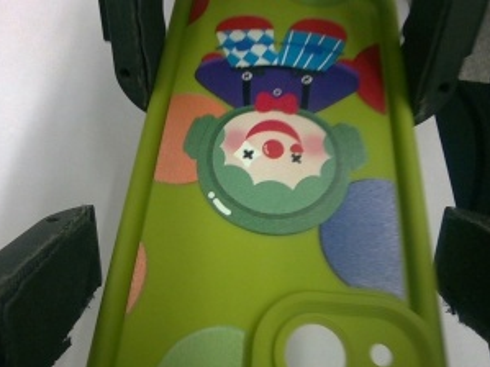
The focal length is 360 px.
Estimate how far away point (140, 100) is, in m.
0.100
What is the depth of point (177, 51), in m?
0.106
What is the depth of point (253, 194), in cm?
8.5
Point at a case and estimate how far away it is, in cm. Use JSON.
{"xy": [272, 246], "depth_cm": 8.0}
